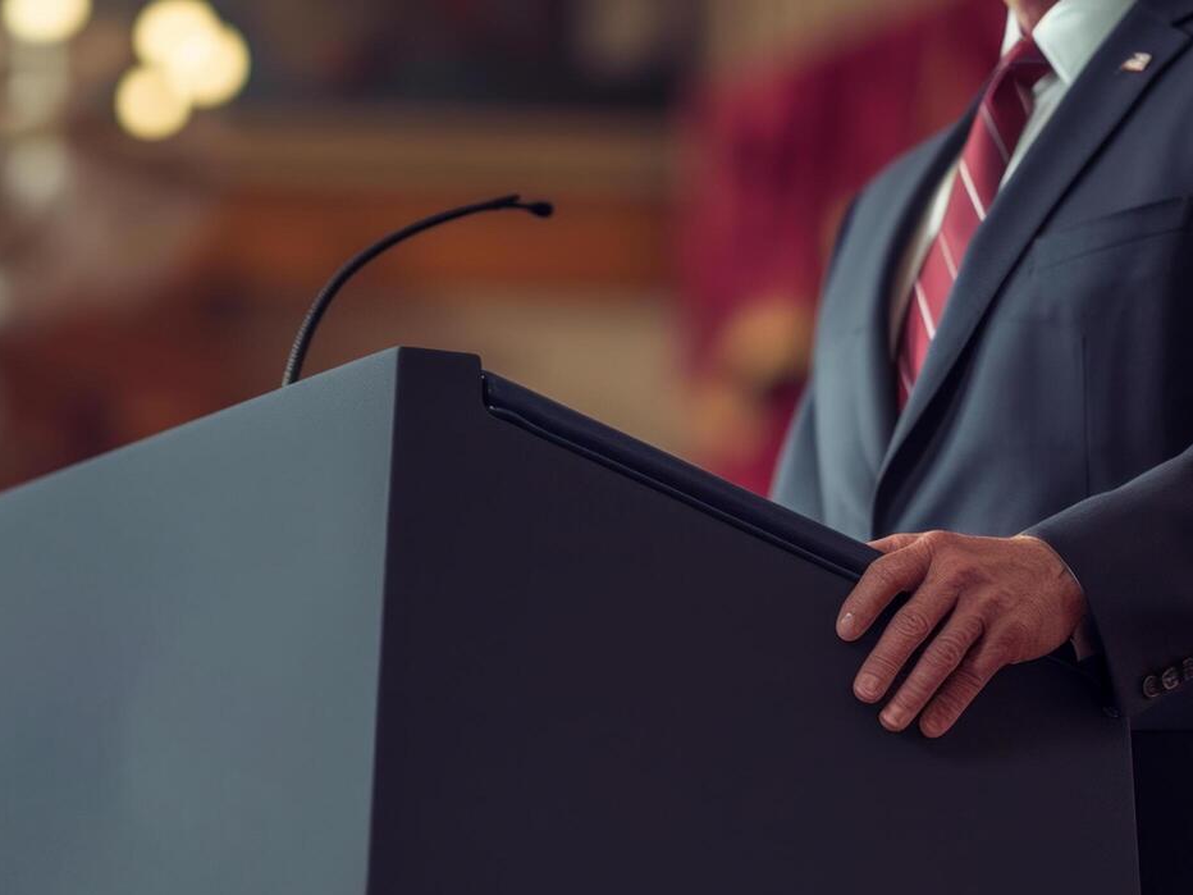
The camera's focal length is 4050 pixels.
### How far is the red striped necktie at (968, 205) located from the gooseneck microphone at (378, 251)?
0.56 m.

